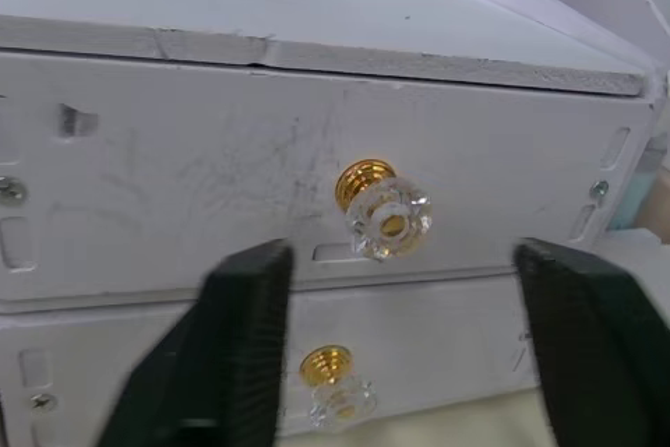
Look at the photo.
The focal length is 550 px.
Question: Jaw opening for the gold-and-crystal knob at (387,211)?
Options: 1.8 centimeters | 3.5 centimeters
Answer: 1.8 centimeters

